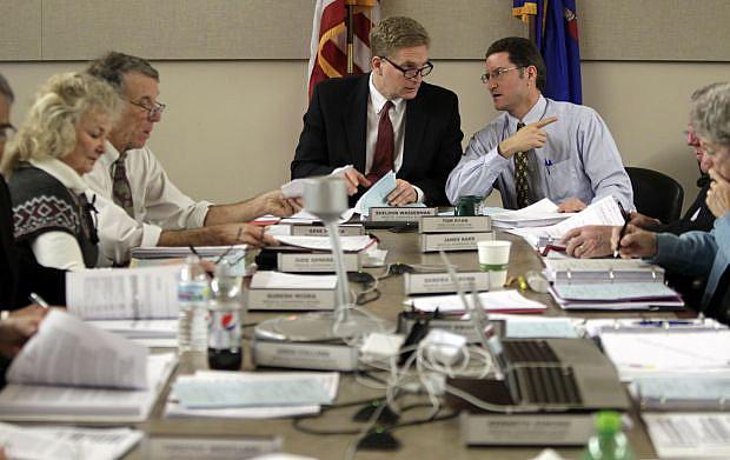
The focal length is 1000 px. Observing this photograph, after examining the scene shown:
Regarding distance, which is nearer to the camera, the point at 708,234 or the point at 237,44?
the point at 708,234

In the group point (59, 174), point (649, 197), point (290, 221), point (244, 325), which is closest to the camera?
point (244, 325)

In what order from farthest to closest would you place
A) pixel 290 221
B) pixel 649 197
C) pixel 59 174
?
1. pixel 649 197
2. pixel 290 221
3. pixel 59 174

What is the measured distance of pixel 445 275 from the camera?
2398 millimetres

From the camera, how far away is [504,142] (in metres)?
4.22

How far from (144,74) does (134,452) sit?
2.31m

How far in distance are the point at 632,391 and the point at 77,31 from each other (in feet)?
14.5

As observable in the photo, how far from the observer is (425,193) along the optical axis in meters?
4.43

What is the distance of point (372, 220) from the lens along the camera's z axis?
3840mm

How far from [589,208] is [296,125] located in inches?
93.6

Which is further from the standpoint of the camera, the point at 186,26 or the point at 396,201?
the point at 186,26

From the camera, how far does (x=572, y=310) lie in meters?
2.28

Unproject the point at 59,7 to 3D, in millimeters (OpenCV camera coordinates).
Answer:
(-1632, -1189, 5344)

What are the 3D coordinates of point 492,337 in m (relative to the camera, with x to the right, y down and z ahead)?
(0.23, 0.19, 1.80)

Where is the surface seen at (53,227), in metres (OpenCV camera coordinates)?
(-0.79, -0.01, 2.53)

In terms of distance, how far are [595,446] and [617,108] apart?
14.4 ft

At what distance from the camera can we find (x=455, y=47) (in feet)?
17.7

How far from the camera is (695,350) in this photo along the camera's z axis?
1862 millimetres

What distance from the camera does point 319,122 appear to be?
459 centimetres

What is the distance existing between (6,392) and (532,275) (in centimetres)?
135

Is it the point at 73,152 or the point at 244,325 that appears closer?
the point at 244,325

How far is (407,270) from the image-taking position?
2.76m

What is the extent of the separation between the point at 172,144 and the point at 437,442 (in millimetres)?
4309
